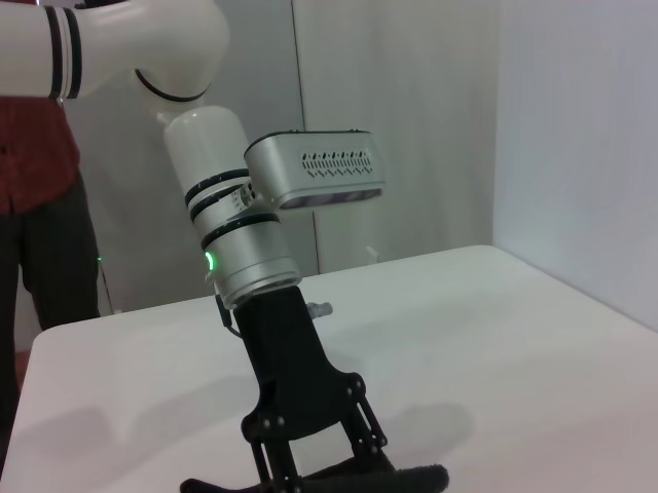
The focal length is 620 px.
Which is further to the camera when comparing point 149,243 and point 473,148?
point 149,243

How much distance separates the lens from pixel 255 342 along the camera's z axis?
37.3 cm

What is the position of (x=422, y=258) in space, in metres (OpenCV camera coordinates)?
(0.113, 0.013, 0.814)

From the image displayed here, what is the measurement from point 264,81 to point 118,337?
1296 millimetres

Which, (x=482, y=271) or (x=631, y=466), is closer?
(x=631, y=466)

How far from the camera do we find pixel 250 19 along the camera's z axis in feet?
5.75

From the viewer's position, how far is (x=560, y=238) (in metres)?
0.72

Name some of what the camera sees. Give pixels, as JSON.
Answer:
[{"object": "rag", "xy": [381, 479]}]

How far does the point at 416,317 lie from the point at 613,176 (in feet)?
0.80

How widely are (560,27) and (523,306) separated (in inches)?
11.71

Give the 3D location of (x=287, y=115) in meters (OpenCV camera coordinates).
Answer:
(-0.146, -0.402, 1.881)

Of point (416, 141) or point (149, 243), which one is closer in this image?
point (416, 141)

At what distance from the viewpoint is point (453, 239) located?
123.1 centimetres

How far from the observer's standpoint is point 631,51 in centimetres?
57.6

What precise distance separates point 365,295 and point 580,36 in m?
0.35

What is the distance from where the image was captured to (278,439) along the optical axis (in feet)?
1.17

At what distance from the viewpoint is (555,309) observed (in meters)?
0.67

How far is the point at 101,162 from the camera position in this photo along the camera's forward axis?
1.75 meters
